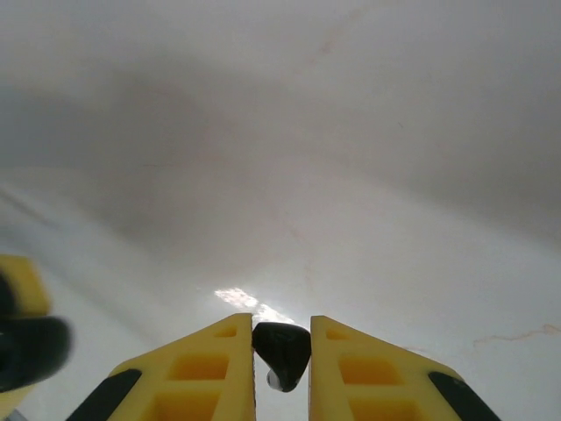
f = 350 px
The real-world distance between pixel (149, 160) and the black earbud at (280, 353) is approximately 7.0 inches.
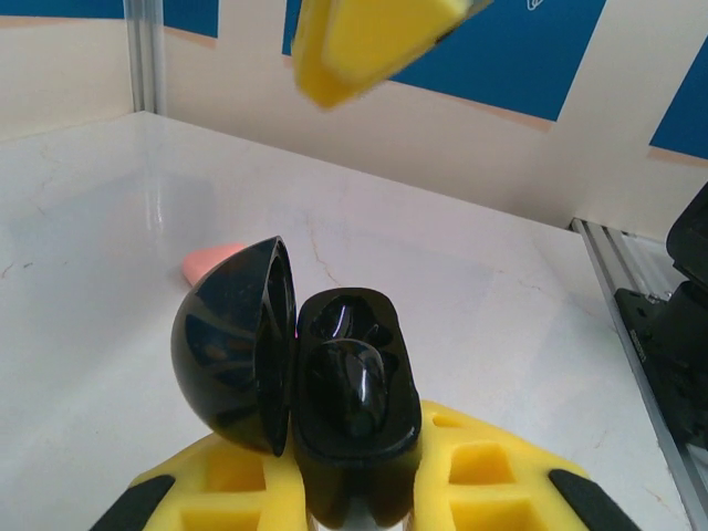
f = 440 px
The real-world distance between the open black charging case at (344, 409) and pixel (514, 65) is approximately 25.0 inches.
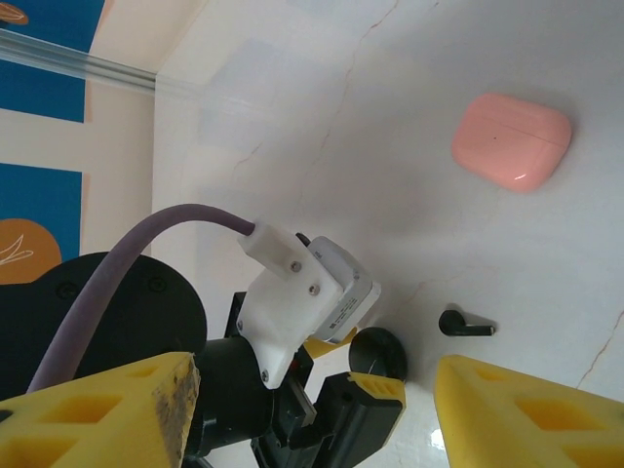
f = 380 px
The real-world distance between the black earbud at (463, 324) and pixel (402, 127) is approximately 5.7 inches.
